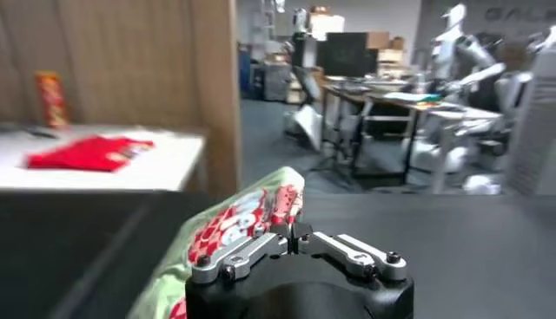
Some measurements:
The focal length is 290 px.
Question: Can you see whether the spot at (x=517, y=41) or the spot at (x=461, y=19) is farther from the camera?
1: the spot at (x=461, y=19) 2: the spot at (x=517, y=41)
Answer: 2

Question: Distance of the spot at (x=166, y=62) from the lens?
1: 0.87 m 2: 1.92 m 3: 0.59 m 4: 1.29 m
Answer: 4

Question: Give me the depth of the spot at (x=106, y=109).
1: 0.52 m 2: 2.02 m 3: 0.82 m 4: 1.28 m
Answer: 4

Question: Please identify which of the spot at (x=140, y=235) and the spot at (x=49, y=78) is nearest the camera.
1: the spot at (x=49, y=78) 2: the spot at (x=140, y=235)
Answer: 2

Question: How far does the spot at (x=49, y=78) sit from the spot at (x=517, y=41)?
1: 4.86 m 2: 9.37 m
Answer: 2

